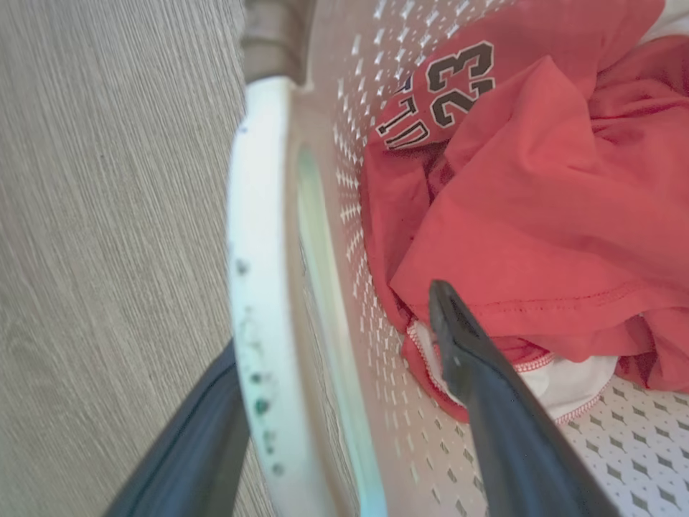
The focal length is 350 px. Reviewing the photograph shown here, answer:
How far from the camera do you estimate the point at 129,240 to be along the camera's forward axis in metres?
0.226

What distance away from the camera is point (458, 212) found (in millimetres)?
141

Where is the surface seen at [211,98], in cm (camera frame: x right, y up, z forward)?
(-8.0, 9.6, 21.2)

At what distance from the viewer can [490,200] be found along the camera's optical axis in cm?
13.2

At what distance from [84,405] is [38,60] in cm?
22.3

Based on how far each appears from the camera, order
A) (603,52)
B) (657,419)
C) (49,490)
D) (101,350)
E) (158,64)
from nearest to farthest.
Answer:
(603,52), (657,419), (158,64), (101,350), (49,490)

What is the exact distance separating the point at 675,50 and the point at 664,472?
189mm

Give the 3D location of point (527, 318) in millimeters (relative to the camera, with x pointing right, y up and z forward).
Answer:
(80, -26, 149)

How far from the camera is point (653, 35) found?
0.142m

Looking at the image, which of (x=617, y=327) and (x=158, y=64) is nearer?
(x=617, y=327)

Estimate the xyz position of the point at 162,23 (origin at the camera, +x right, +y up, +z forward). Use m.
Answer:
(-0.108, 0.139, 0.205)

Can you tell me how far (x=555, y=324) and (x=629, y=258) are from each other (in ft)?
0.128

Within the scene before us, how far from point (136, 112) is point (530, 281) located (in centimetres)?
23.5

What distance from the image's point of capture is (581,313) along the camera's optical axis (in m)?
0.141

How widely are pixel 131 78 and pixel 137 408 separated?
0.212 m

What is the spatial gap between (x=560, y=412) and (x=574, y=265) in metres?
0.086

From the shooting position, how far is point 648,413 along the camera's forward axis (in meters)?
0.165

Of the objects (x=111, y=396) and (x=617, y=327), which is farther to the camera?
(x=111, y=396)

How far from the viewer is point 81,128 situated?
8.41 inches

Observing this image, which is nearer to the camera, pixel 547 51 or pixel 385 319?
pixel 547 51

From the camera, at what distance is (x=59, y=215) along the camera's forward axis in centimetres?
22.4

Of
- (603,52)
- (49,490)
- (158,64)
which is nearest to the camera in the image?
(603,52)

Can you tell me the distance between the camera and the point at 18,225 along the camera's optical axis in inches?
8.90
